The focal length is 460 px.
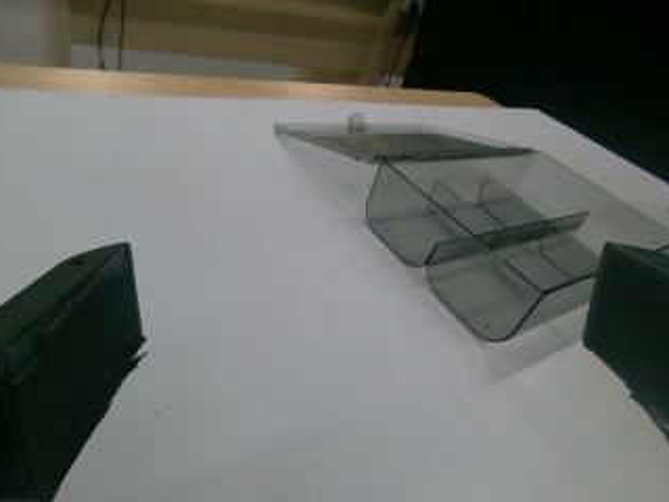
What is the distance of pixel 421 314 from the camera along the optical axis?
0.244 metres

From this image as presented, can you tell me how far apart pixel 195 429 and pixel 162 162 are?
0.189 metres

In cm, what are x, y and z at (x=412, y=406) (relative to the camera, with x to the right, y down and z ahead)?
(3.3, 6.6, 19.5)

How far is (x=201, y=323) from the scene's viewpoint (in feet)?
0.643

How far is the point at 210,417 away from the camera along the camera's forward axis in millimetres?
163

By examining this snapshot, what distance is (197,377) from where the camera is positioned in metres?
0.174

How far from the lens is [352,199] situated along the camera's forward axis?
32.2 cm

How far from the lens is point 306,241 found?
0.873 ft

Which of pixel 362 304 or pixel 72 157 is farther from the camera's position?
pixel 72 157

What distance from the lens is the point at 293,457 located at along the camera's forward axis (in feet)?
0.530

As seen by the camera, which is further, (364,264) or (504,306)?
(364,264)

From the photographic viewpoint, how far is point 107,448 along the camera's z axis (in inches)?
5.65

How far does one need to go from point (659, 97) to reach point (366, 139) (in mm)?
879

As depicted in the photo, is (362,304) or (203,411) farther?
(362,304)

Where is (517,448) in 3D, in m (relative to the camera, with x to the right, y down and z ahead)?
(0.077, 0.083, 0.193)

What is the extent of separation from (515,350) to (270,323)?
0.132 m

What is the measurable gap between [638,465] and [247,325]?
0.185 m
